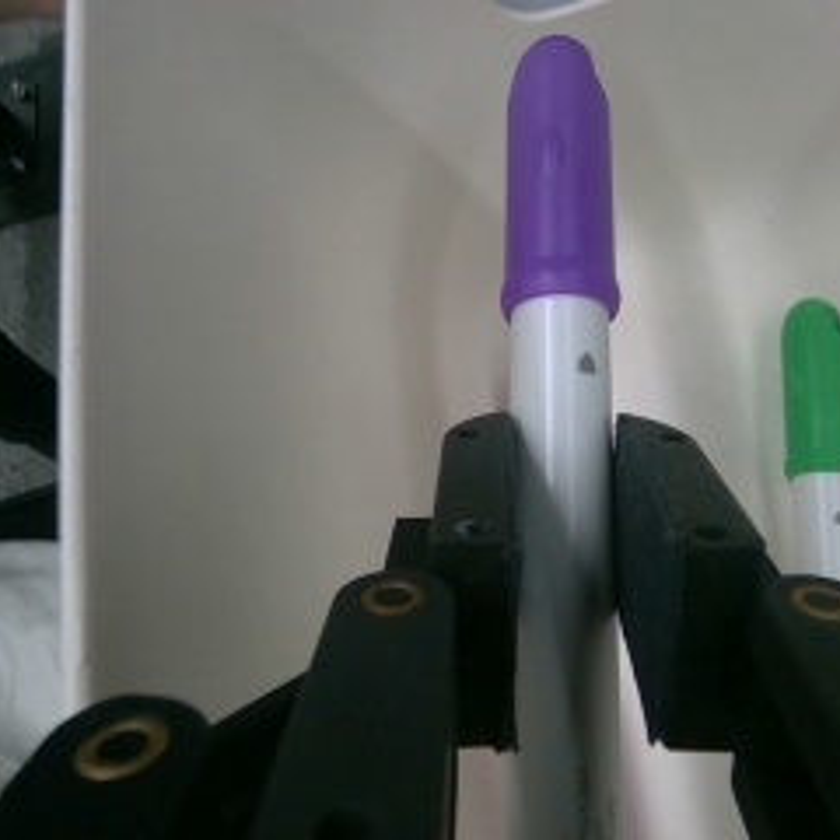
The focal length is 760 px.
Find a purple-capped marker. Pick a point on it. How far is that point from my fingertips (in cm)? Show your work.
Where the fingertips would meet: pixel (546, 464), depth ≈ 11.2 cm
Purple-capped marker: pixel (561, 229), depth ≈ 10.4 cm
Ahead = object depth - fingertip depth = 10.4 - 11.2 = -0.8 cm
Right of the fingertips ≈ 0.2 cm
Down from the fingertips ≈ -3.3 cm
Straight-line distance = sqrt(ahead^2 + right^2 + down^2) = sqrt((-0.8)^2 + 0.2^2 + (-3.3)^2) = 3.4 cm
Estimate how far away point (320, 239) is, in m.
0.14
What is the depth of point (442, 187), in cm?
18.3
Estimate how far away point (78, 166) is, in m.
0.08
